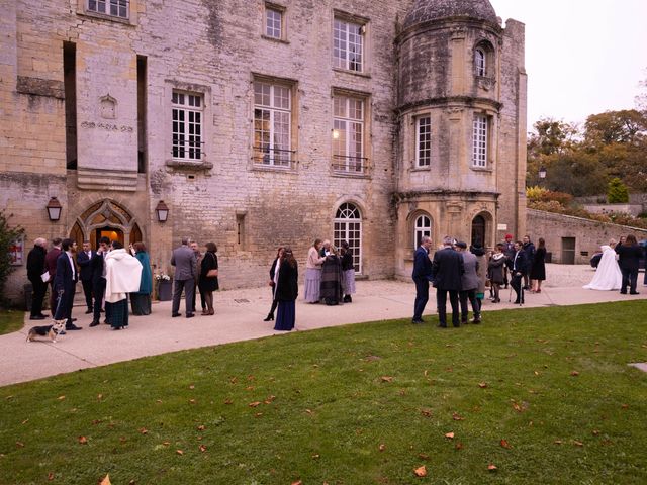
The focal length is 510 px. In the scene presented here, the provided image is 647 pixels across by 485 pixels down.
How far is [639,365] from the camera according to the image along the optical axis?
7.25 m

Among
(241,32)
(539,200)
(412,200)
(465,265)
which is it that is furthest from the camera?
(539,200)

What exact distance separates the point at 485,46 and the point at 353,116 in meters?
5.50

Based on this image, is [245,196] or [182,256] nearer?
[182,256]

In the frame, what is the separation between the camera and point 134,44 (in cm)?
1432

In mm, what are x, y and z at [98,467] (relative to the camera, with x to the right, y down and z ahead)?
(-1885, 1885, 4289)

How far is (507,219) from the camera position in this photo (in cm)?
2202

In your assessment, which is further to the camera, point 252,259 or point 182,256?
point 252,259

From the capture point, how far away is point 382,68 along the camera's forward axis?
64.2ft

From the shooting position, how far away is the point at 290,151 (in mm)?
17516

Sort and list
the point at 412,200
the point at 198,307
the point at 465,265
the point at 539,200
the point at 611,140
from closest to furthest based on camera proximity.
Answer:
the point at 465,265
the point at 198,307
the point at 412,200
the point at 539,200
the point at 611,140

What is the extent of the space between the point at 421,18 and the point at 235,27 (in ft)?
22.8

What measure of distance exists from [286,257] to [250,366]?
116 inches

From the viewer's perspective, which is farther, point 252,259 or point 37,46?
point 252,259

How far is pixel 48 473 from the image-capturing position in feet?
13.7

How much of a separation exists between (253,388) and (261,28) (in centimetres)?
1361

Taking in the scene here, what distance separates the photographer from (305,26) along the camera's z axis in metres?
17.5

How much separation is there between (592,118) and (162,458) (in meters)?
56.5

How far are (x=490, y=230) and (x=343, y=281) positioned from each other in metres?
8.10

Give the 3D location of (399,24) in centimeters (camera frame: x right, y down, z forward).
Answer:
(296, -845, 1984)

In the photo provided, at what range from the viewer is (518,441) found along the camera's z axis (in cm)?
478

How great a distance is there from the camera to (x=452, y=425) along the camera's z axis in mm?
5090

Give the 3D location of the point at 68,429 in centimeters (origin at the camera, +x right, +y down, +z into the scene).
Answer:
(-250, 184, 502)
